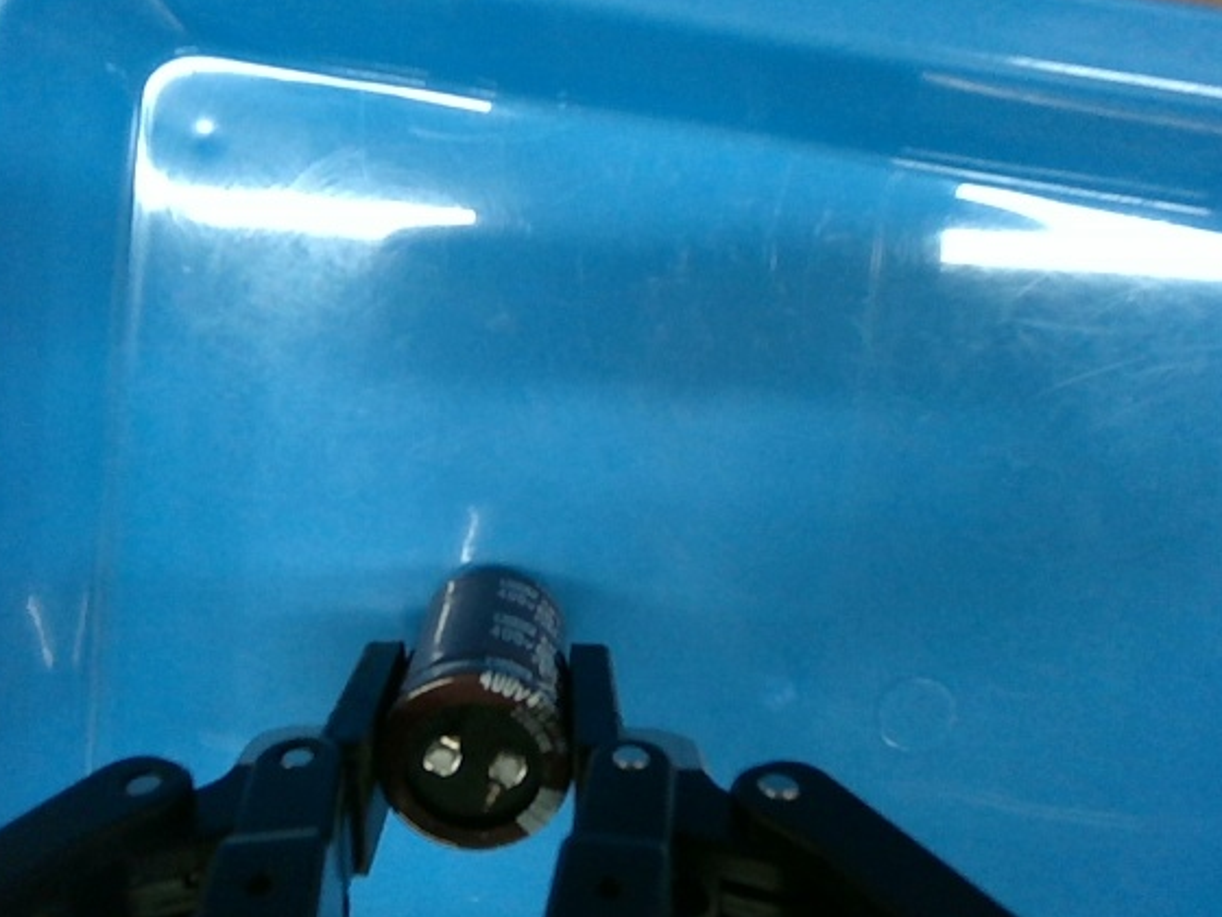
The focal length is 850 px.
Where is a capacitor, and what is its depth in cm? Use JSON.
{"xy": [478, 706], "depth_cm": 12.7}
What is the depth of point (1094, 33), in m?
0.132
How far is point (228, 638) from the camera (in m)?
0.175
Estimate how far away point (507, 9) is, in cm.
13.8
